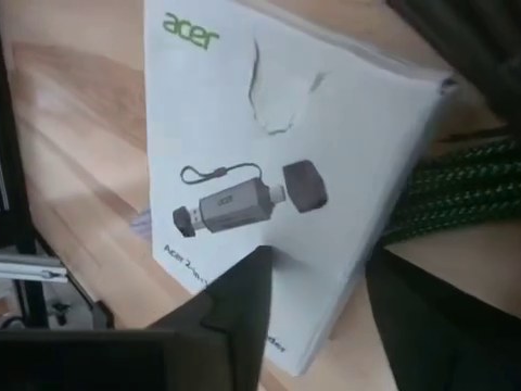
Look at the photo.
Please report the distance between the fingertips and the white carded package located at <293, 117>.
4.5 cm.

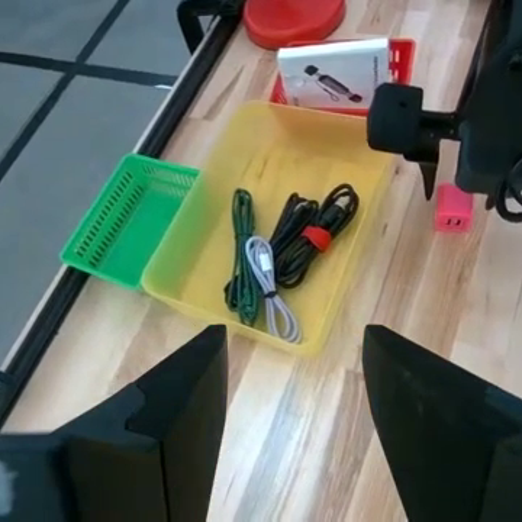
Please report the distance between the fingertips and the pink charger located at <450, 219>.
40.8 cm.

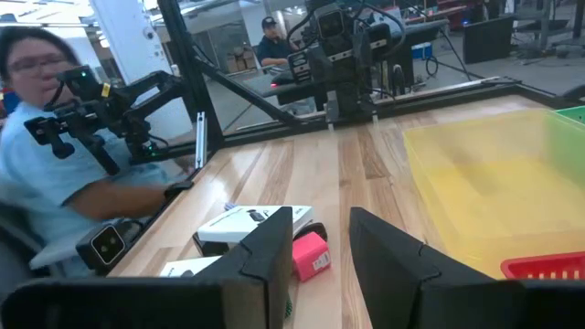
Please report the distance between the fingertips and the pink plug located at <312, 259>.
21.1 cm.

